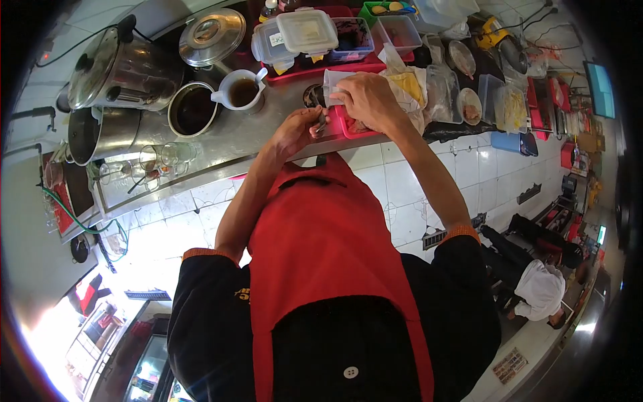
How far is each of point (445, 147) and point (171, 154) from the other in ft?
6.70

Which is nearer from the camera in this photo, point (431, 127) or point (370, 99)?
point (370, 99)

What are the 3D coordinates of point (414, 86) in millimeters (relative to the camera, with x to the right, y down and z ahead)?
(290, -346, 499)

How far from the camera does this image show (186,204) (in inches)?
59.14

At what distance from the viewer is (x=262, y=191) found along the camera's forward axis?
0.42 meters

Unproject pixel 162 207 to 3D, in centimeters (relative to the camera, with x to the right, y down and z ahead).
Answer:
(-138.4, 5.1, 146.2)

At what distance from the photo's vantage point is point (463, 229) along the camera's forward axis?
320 mm

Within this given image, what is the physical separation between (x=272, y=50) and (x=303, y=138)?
10.96 inches

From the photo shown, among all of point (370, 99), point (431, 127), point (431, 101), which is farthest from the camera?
point (431, 127)

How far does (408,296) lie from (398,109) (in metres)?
0.30

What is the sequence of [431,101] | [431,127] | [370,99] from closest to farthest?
[370,99] → [431,101] → [431,127]

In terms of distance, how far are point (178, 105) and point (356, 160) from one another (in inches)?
54.12

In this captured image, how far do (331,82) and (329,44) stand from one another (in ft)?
0.56

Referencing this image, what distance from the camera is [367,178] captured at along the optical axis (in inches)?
67.32

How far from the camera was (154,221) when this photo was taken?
150.6 centimetres

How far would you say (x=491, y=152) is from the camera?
5.682ft

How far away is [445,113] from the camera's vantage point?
68.9 cm

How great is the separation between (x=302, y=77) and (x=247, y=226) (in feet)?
2.00

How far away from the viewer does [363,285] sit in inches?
7.73

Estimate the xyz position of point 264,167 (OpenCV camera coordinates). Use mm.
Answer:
(-106, -69, 405)

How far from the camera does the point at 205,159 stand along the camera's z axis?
2.266 ft

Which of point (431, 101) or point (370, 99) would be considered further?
point (431, 101)
